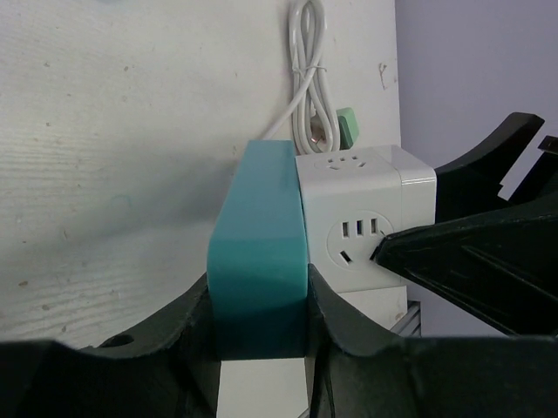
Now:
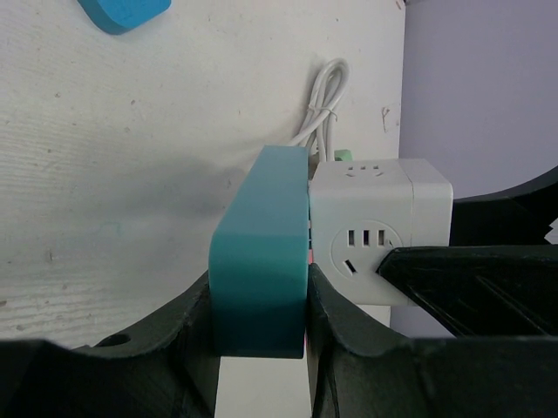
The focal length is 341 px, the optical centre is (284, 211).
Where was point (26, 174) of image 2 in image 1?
[28, 150]
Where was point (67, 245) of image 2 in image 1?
[80, 221]
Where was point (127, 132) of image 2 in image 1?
[125, 101]
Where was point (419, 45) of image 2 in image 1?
out of view
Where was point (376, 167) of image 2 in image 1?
moved
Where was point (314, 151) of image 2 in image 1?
[313, 113]
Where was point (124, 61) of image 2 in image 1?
[111, 25]
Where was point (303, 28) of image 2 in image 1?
out of view
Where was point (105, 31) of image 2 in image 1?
out of view
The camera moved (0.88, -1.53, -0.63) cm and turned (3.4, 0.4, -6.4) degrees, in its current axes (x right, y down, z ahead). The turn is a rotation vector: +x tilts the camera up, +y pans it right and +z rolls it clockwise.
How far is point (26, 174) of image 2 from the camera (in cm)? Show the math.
In image 1: (28, 150)
Lens distortion: small
With the camera's turn undone = (28, 150) rotated by (-3.4, -0.4, 6.4) degrees = (34, 142)
Parallax in y = 142 - 174 = -32 px
Pixels from centre = 142 - 211 = -69 px
Depth = (focal length * move down - pixels from centre * move ahead) / parallax = (341 * (-1.53) - (-69) * (-0.63)) / (-32) = (-521.73 - 43.47) / (-32) = -565.2 / (-32) = 17.7 cm
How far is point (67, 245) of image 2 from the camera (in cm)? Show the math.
In image 1: (80, 221)
Lens distortion: small
With the camera's turn undone = (80, 221) rotated by (-3.4, -0.4, 6.4) degrees = (75, 218)
Parallax in y = 218 - 245 = -27 px
Pixels from centre = 218 - 211 = 7 px
Depth = (focal length * move down - pixels from centre * move ahead) / parallax = (341 * (-1.53) - 7 * (-0.63)) / (-27) = (-521.73 - (-4.41)) / (-27) = -517.32 / (-27) = 19.2 cm
